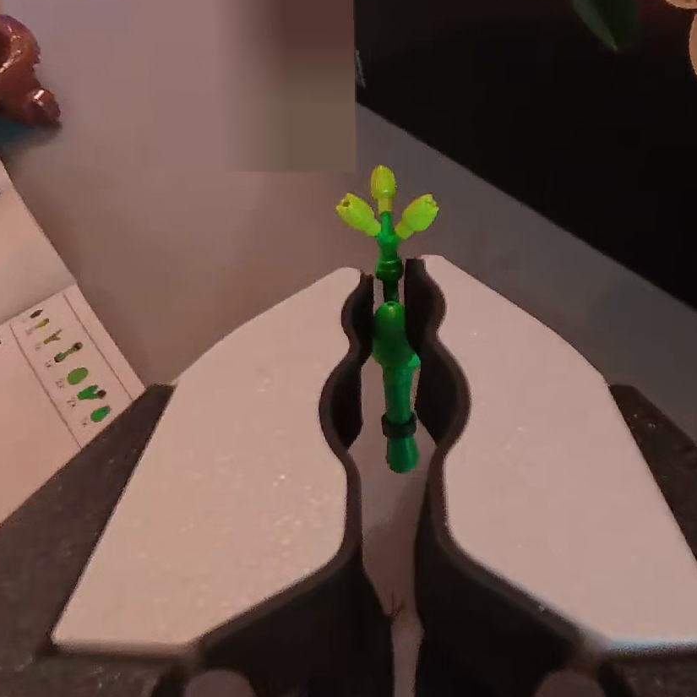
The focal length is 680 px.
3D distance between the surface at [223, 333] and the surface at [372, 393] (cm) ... 5.2
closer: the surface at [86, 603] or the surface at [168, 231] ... surface at [86, 603]
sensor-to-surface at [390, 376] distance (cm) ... 14.3
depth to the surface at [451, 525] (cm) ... 7.4
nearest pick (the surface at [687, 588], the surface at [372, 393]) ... surface at [687, 588]
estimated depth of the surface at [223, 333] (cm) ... 21.0
